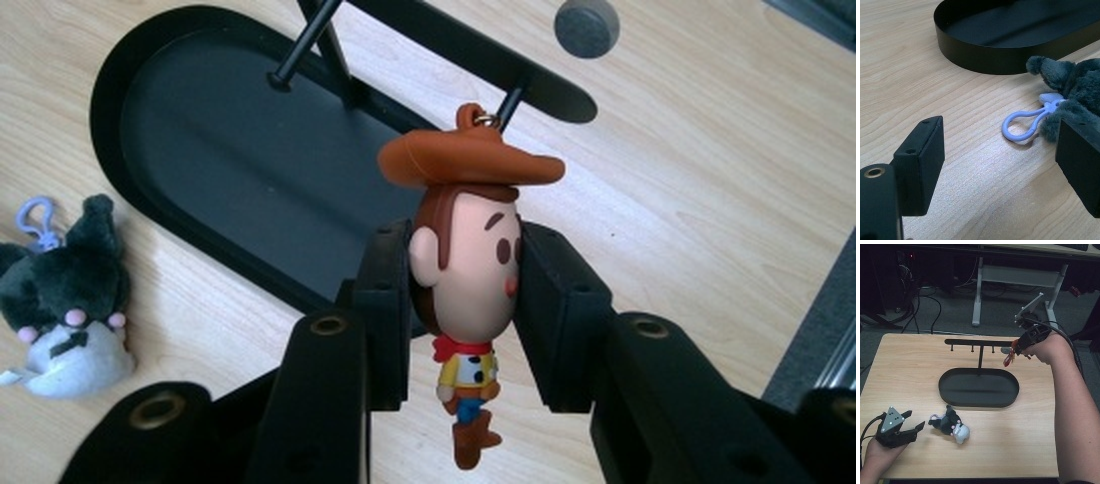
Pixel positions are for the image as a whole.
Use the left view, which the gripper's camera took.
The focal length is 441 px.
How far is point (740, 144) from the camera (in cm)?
32.9
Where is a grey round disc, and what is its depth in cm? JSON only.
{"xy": [586, 25], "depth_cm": 33.1}
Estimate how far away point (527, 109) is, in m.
0.328
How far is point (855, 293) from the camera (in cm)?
48.7
